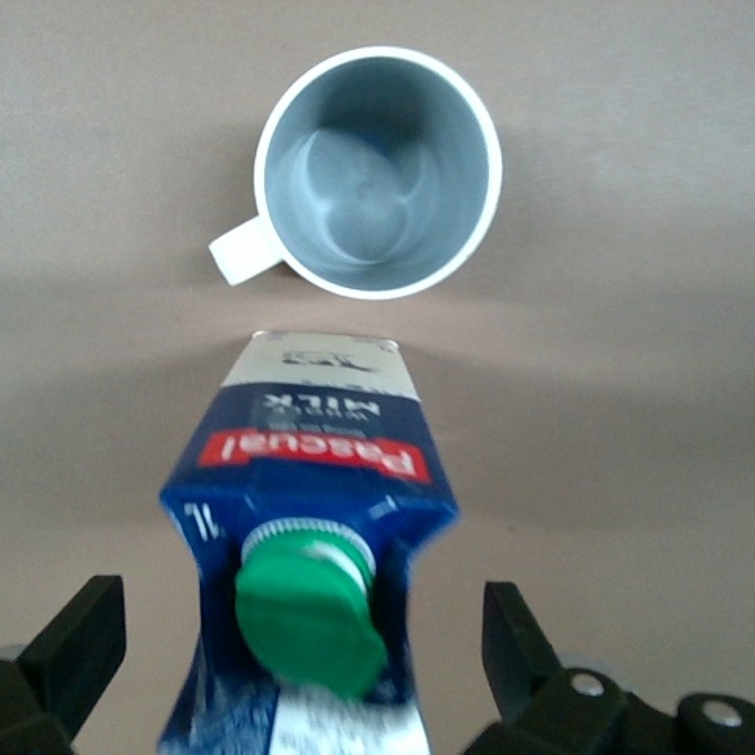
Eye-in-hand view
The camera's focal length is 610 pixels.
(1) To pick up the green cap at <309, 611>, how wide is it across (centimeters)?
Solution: 3.2 cm
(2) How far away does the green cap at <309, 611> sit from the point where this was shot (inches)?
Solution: 5.7 in
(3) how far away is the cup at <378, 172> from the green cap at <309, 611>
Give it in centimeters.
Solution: 21.3 cm
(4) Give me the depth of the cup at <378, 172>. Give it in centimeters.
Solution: 28.9 cm
